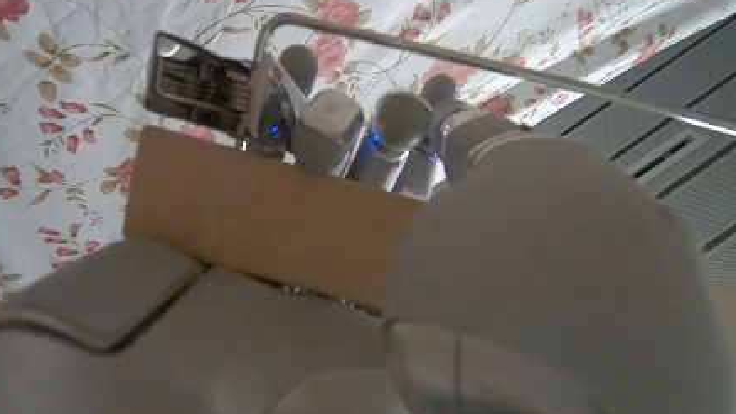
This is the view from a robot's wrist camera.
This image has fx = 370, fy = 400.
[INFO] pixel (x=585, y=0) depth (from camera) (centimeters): 62
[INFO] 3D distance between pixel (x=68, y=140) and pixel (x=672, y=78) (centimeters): 193
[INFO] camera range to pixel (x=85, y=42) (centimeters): 36
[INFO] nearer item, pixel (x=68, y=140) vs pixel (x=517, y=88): pixel (x=68, y=140)
